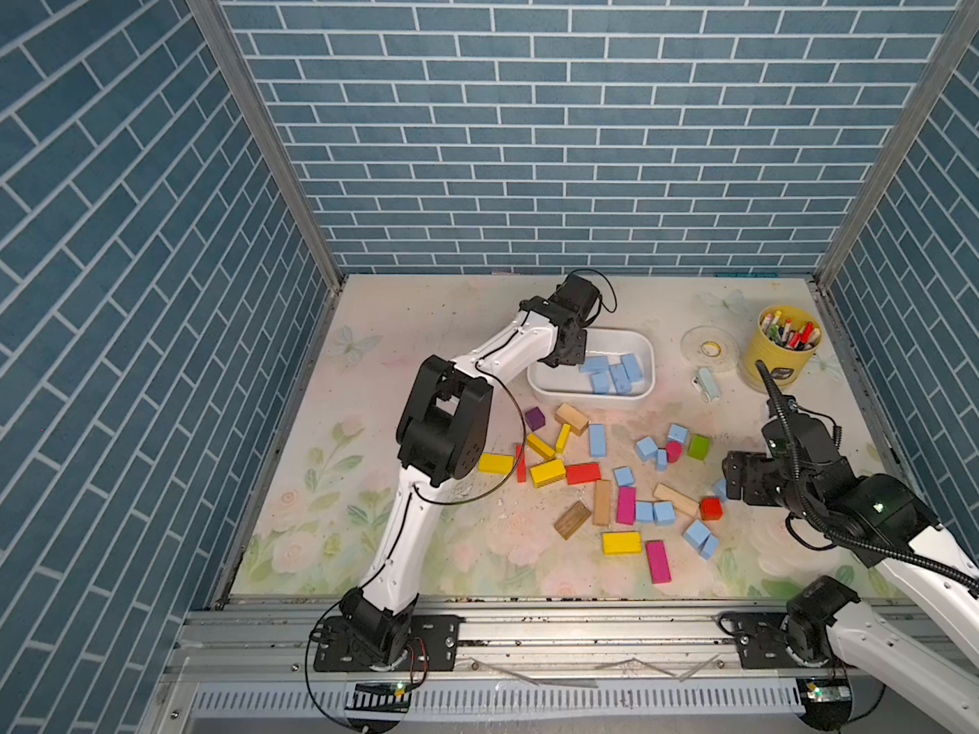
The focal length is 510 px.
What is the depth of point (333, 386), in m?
1.060
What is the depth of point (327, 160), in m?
1.030
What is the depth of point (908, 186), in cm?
99.3
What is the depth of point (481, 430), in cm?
60.9
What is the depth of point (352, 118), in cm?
96.3
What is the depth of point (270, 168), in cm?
100.5
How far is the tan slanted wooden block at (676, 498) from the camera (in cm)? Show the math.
Edges: (653, 487), (699, 510)
Real size ≈ 8.4 cm
Size in the image = √((699 - 653)² + (510 - 487)²) = 51 px
Depth = focal length · real size / size in the image = 510 · 8.4 / 51 = 84.0 cm
